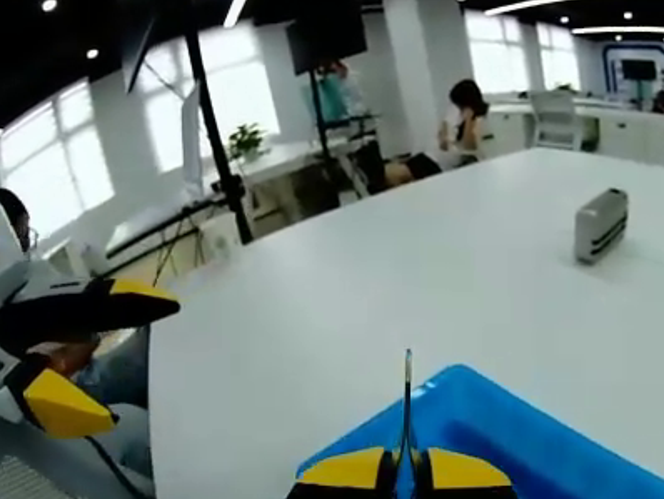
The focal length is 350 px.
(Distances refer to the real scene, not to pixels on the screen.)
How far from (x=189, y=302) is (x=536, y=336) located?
1.582 feet

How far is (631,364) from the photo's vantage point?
0.192m

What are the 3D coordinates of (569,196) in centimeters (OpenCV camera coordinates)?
(43.4, -11.0, 54.2)

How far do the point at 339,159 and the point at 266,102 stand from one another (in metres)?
2.370

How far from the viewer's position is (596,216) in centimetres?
31.0

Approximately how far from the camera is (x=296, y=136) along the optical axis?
4.250 meters

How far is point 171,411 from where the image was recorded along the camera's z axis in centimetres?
30.2

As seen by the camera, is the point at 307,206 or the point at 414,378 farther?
the point at 307,206

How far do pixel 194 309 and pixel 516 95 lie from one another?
6180mm

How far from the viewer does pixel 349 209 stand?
0.749 metres

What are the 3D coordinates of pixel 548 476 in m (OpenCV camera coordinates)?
(0.115, 0.127, 0.139)

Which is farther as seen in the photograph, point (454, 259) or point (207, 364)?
point (454, 259)

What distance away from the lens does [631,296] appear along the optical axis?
261 millimetres

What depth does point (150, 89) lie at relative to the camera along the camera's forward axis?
337.6 cm

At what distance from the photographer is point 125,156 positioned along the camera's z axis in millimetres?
3463

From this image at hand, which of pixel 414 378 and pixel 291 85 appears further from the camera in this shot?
pixel 291 85

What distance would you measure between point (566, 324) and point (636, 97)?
18.315ft

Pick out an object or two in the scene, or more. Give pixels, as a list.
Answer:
- tweezers (406, 411)
